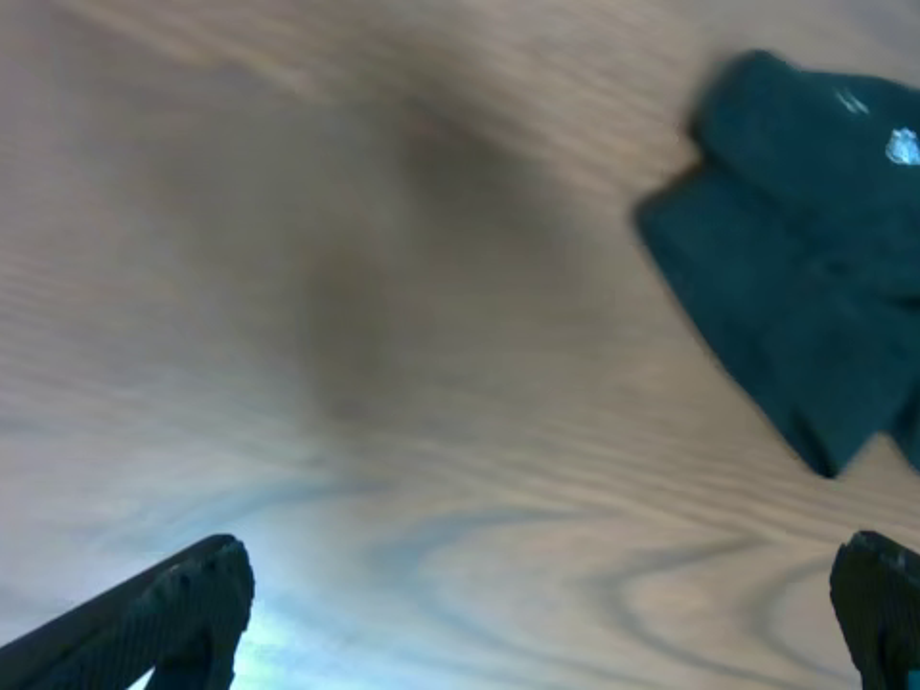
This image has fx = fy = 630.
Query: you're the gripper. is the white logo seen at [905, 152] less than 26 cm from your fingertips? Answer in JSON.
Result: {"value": false}
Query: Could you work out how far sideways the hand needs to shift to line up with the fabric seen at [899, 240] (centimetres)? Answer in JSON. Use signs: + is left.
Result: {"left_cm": -24}
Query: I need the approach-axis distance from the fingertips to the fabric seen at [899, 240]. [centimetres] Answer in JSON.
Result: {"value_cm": 34}
